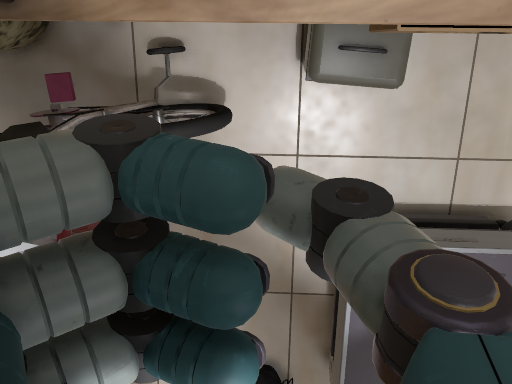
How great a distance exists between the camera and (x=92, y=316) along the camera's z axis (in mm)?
142

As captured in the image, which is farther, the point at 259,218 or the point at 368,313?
the point at 259,218

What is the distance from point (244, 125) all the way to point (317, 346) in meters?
0.821

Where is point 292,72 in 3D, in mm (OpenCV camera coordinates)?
(105, -343, 1299)

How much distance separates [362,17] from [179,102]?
2.906 ft

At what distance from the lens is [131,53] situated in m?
1.303

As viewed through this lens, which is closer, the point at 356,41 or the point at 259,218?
the point at 259,218

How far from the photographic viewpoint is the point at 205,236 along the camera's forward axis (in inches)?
58.21

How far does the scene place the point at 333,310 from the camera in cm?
144.0

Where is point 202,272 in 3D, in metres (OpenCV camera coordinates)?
(-0.016, 0.025, 0.138)

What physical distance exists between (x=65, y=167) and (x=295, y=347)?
1.594 m

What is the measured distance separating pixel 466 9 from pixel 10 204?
1.815 ft

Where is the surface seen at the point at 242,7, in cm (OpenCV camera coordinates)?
(-1.6, -21.7, 53.3)

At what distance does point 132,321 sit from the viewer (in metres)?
0.167

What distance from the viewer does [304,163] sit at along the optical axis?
4.540 ft

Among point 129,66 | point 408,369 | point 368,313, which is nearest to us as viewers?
point 408,369

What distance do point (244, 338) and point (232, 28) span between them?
121.7 cm

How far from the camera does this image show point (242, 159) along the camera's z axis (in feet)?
0.404

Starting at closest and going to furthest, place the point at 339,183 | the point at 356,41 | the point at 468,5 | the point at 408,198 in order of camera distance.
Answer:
the point at 339,183 < the point at 468,5 < the point at 356,41 < the point at 408,198

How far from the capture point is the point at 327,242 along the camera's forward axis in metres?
0.162

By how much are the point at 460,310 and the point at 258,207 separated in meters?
0.059

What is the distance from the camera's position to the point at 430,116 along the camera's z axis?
1.320 metres

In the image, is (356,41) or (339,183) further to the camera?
(356,41)
